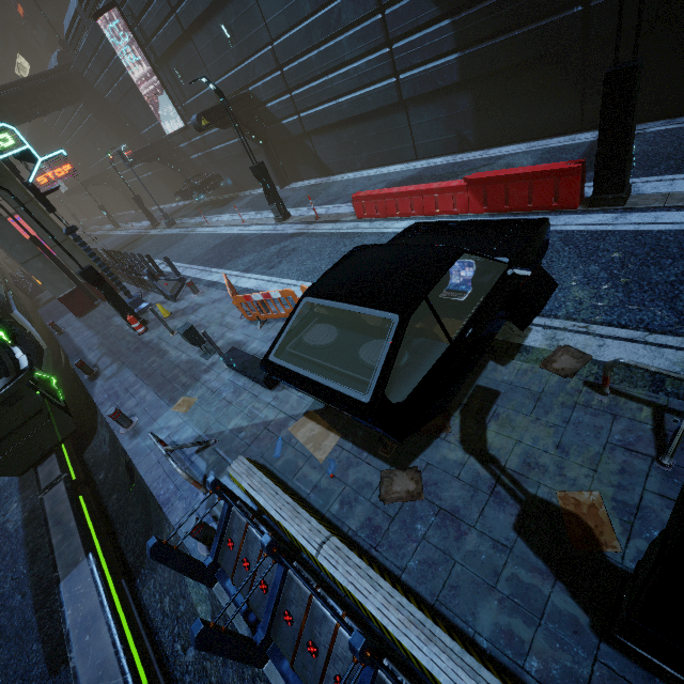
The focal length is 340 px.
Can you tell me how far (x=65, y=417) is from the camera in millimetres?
8914

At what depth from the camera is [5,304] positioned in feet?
43.5

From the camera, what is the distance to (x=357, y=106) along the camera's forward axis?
48.0 feet

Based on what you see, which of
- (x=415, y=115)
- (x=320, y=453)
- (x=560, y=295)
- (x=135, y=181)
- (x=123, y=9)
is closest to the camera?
(x=320, y=453)

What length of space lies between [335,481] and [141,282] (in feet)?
46.5

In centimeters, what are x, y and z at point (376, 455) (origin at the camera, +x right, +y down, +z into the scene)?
(51, 166, 499)

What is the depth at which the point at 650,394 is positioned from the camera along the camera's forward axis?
422 cm

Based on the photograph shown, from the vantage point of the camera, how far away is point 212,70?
18.8 metres

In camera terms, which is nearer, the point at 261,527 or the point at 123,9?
the point at 261,527

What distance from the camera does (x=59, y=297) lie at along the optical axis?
15.4 metres

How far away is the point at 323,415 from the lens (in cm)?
596

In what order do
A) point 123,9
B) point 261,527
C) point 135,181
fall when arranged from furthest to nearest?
point 135,181
point 123,9
point 261,527

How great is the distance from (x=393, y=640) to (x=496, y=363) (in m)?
3.83

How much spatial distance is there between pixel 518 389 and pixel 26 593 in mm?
10105

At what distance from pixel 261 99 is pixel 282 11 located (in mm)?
4201

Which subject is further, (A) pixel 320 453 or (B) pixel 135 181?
(B) pixel 135 181

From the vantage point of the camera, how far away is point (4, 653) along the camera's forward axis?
6.08 meters

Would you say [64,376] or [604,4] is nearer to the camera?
[604,4]

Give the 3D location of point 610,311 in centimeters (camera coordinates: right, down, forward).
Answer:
(420, -48, 534)

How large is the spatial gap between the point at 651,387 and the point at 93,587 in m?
8.70

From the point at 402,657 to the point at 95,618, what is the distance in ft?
15.7

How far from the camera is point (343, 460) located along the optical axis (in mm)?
5145

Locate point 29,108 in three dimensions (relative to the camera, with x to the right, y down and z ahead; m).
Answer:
(-25.44, -19.00, 27.83)
